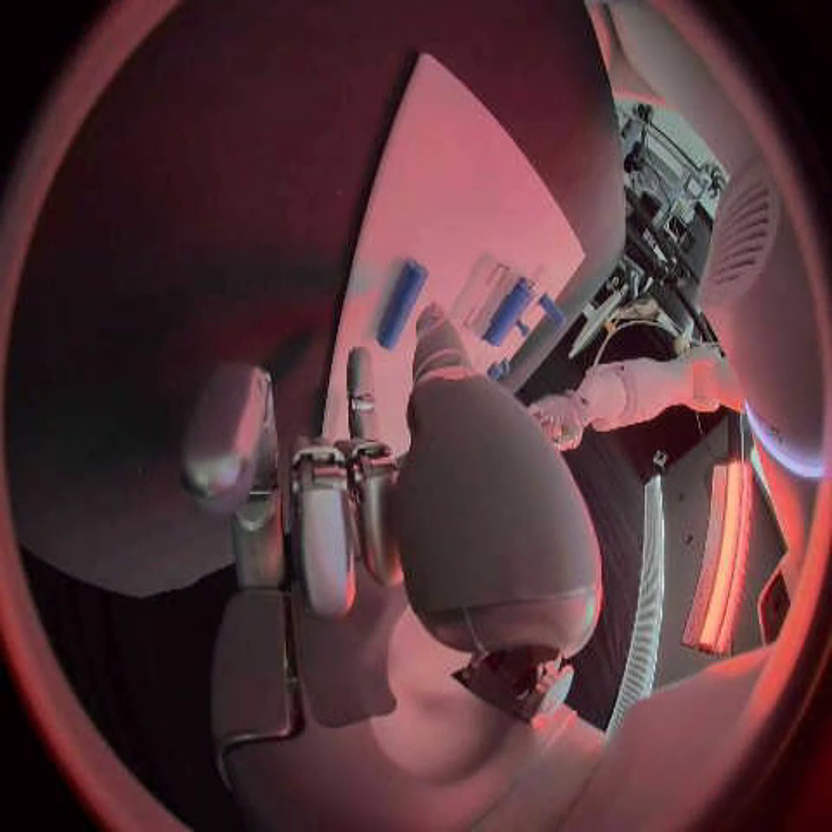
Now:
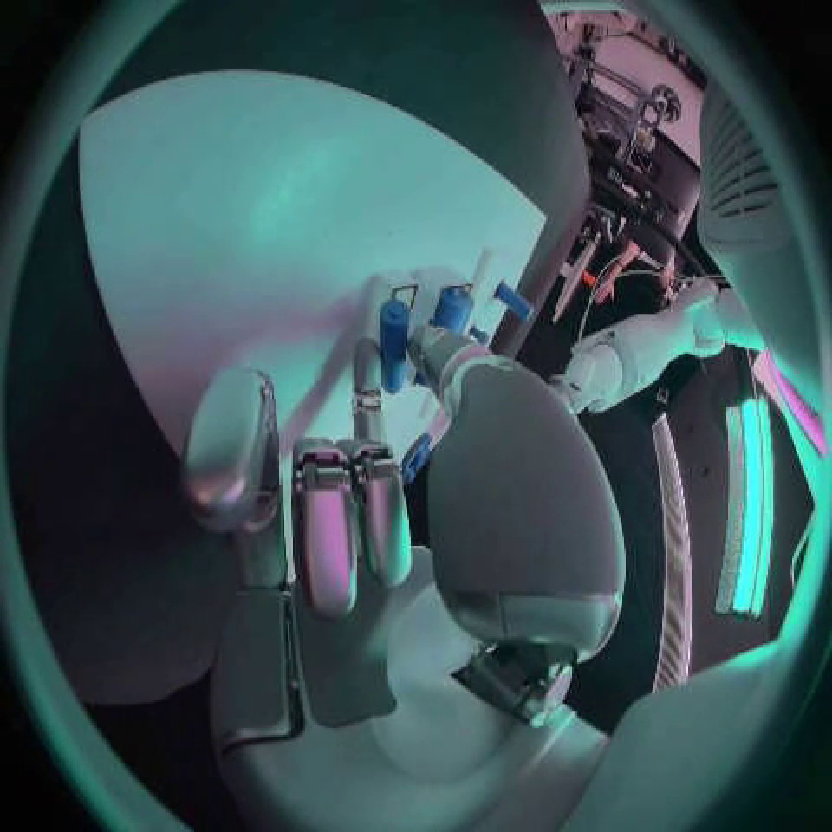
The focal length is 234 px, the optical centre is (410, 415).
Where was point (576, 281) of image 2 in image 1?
[596, 325]
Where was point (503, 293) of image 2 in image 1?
[545, 302]
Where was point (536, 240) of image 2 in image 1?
[573, 272]
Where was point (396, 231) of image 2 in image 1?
[504, 228]
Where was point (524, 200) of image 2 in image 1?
[573, 236]
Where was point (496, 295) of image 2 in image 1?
[539, 302]
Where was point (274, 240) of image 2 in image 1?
[458, 199]
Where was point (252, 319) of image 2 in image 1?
[428, 236]
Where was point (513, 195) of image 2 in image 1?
[568, 230]
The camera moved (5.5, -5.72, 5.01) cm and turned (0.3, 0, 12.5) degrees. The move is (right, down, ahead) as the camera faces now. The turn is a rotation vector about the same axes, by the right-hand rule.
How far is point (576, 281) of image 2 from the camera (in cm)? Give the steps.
Match in image 1: (596, 325)
Lens distortion: too large to triangulate
Estimated depth ≈ 123.9 cm
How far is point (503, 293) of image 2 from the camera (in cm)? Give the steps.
Match in image 1: (545, 302)
Lens distortion: too large to triangulate
Estimated depth ≈ 23.2 cm
